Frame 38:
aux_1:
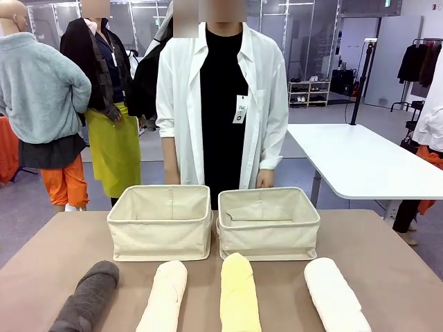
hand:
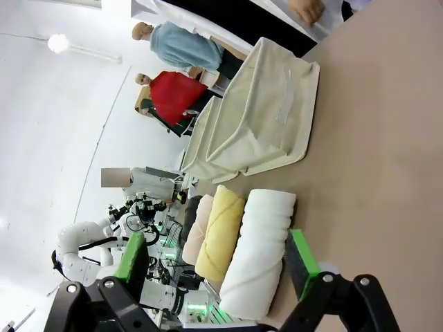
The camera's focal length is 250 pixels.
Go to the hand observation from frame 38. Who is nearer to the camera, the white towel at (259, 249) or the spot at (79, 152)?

the white towel at (259, 249)

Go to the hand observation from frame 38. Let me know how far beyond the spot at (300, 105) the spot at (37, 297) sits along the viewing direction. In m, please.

approximately 2.60 m

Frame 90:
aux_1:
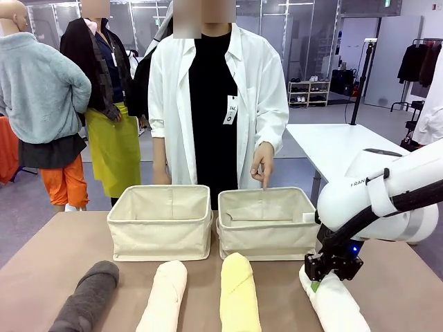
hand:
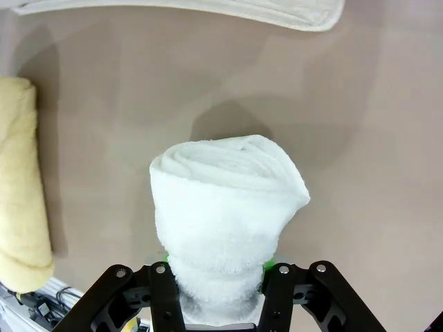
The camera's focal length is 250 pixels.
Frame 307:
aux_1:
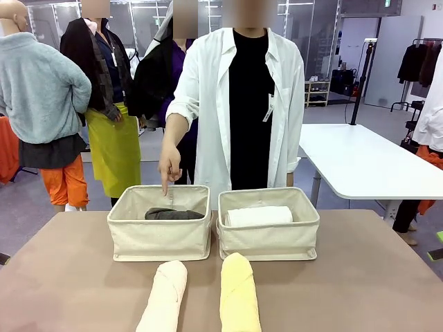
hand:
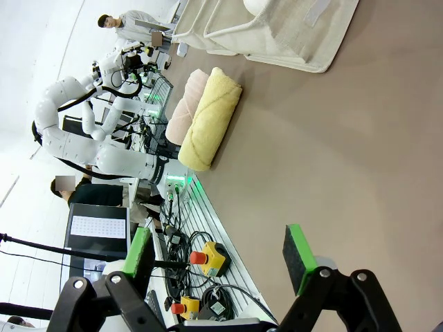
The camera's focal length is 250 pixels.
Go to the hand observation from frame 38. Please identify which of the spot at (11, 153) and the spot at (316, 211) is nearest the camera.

the spot at (316, 211)

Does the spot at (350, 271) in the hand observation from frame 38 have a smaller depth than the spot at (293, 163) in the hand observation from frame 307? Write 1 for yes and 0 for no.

1

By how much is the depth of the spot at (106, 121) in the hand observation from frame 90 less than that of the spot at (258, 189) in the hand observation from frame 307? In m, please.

0.24 m

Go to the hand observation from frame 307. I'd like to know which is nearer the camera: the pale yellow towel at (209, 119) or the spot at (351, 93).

the spot at (351, 93)

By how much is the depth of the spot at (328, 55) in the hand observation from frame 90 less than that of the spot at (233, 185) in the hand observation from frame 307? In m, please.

0.35 m

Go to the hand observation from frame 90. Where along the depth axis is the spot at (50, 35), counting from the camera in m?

approximately 0.15 m

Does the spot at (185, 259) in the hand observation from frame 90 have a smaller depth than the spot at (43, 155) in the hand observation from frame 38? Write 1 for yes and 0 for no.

1

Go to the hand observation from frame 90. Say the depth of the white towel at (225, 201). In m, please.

approximately 0.10 m

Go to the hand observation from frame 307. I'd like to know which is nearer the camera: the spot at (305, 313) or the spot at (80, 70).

the spot at (305, 313)

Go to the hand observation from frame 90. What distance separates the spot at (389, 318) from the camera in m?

approximately 0.20 m

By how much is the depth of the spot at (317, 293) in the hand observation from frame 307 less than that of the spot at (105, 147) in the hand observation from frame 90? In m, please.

0.10 m

